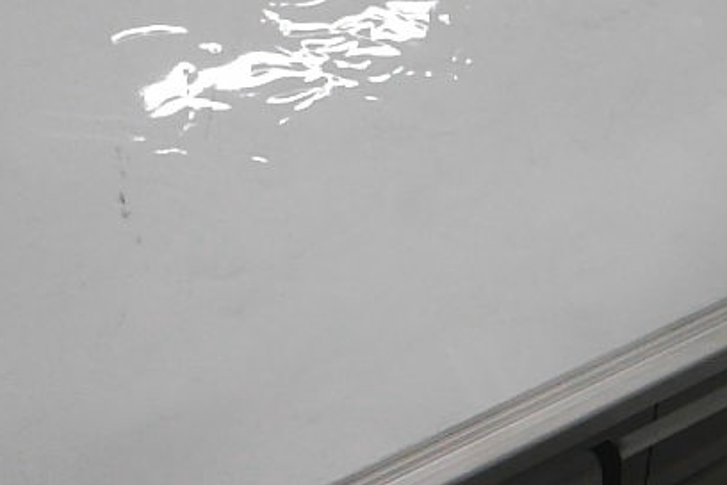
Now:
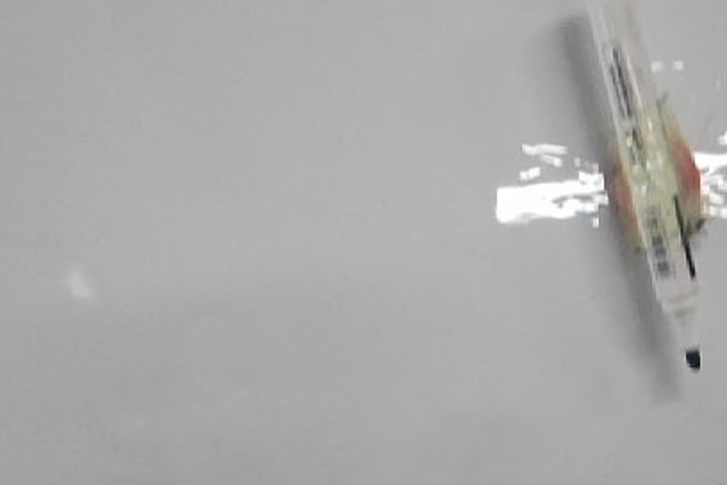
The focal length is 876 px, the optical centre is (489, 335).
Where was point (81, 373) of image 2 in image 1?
out of view
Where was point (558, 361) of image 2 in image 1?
[102, 402]
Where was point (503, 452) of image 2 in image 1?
out of view
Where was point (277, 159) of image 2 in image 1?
out of view
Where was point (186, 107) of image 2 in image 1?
out of view
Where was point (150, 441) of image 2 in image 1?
out of view
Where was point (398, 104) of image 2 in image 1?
out of view
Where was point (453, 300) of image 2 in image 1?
out of view
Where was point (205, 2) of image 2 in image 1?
out of view
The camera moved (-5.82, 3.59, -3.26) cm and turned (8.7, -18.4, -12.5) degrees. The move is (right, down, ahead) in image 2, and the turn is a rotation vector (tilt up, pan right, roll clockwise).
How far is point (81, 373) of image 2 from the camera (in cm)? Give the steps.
In image 1: out of view, so can't triangulate
Depth by eye ≈ 30.7 cm
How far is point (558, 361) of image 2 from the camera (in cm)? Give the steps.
In image 1: (102, 402)
Lens distortion: small
Without the rotation = (102, 402) rotated by (-8.7, 18.4, 12.5) degrees = (382, 476)
Parallax in x = 382 - 558 = -176 px
Pixels from centre = 382 - 489 = -107 px
Depth = (focal length * move right - pixels from centre * move ahead) / parallax = (876 * (-5.82) - (-107) * (-3.26)) / (-176) = (-5098.32 - 348.82) / (-176) = -5447.14 / (-176) = 30.9 cm
